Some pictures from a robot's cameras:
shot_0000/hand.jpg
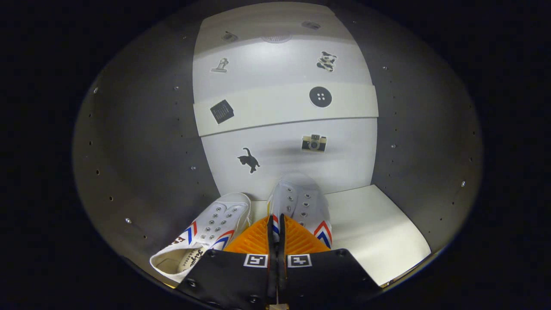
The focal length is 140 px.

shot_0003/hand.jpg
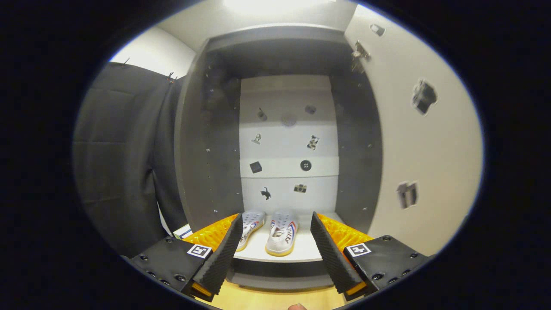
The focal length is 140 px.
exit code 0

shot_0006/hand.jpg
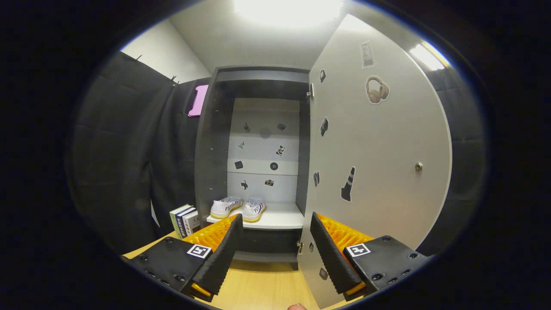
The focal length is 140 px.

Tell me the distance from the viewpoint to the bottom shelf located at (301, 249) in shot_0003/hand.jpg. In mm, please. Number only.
281

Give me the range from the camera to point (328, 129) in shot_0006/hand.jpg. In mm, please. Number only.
290

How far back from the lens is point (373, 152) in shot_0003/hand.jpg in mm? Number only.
240

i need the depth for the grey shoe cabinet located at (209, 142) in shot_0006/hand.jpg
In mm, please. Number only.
454

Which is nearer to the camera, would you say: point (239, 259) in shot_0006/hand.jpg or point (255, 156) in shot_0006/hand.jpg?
point (239, 259) in shot_0006/hand.jpg

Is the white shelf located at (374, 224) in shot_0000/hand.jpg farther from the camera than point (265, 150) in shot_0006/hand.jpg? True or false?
false

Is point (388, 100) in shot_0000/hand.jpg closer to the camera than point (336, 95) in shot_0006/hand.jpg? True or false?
true

